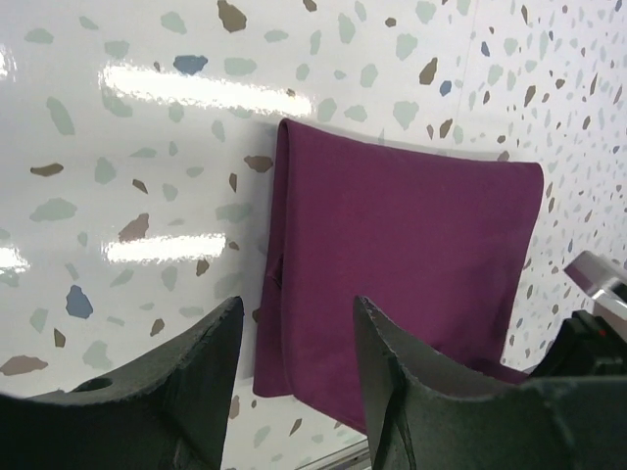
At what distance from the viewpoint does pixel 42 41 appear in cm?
18.4

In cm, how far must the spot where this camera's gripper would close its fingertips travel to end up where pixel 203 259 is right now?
12.8

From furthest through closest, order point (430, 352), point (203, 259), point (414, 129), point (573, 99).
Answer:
point (573, 99)
point (414, 129)
point (203, 259)
point (430, 352)

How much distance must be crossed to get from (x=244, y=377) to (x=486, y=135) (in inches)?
12.62

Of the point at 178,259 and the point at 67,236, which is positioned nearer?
the point at 67,236

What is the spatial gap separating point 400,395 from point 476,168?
0.310 m

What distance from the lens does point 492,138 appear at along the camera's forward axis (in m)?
0.387

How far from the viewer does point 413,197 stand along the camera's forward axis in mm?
306

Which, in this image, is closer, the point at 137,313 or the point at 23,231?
the point at 23,231

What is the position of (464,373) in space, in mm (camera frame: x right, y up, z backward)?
(29, -27, -77)

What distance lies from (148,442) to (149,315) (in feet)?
0.663

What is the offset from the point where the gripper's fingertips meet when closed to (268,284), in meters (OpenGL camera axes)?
(-0.029, -0.010, -0.132)

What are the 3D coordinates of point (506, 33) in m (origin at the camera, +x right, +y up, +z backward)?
(0.178, 0.194, -0.358)

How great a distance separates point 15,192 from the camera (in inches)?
7.57

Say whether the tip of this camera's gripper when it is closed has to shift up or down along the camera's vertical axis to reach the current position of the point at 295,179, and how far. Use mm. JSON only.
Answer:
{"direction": "up", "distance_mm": 62}

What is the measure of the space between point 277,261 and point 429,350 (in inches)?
7.45

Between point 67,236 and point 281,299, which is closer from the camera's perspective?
point 67,236

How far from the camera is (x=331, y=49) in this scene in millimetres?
266

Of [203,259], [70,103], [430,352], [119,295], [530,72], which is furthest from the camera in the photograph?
[530,72]

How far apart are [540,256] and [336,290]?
1.175 feet

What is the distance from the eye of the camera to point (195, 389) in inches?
3.40

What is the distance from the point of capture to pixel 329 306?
28.5cm

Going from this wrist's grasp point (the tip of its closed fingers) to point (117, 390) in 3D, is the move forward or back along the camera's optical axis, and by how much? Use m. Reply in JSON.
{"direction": "back", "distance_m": 0.082}

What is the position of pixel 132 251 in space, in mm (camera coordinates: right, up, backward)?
(-114, -8, -231)

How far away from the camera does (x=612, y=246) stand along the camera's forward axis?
0.636m

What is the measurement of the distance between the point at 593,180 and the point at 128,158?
1.943ft

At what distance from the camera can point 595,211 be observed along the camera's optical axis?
565 mm
